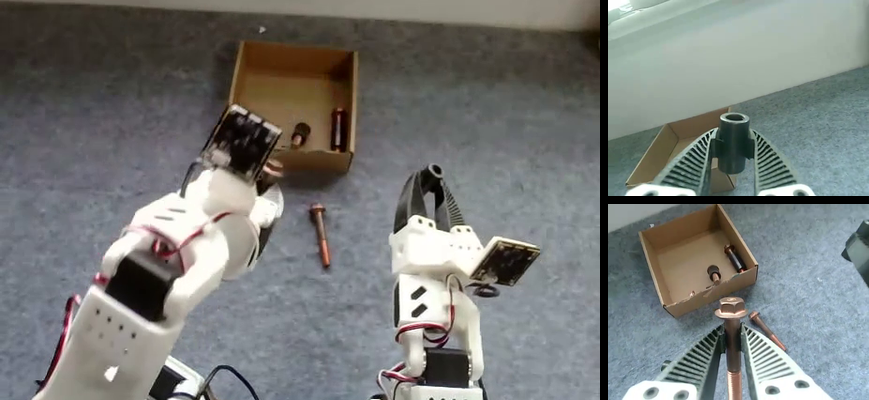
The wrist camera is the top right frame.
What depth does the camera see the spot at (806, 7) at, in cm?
38.4 centimeters
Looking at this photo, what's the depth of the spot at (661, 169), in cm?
34.0 centimeters
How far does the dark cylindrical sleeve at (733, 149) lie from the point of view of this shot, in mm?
112 millimeters
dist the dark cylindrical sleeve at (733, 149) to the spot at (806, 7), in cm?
37.6 centimeters
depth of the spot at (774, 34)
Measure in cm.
40.8 centimeters
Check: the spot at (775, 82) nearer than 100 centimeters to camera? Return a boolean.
true
